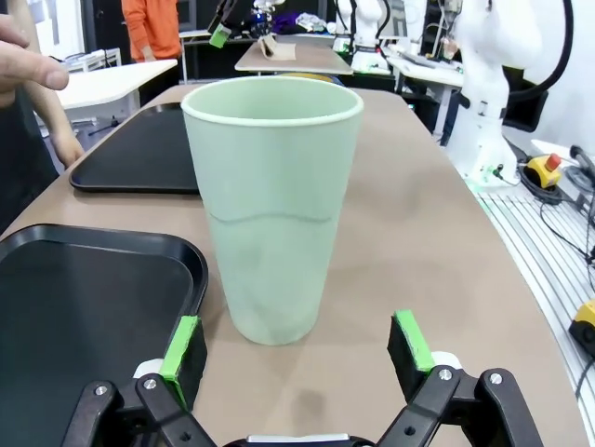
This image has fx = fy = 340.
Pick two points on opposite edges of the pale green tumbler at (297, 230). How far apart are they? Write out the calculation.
Real span: about 16.2 cm
Opposite edges: (266, 76), (315, 319)
Apparent span = sqrt((315 - 266)^2 + (319 - 76)^2) = 248 px
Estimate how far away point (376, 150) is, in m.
0.493
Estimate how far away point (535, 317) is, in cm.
24.4
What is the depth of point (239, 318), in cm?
21.8
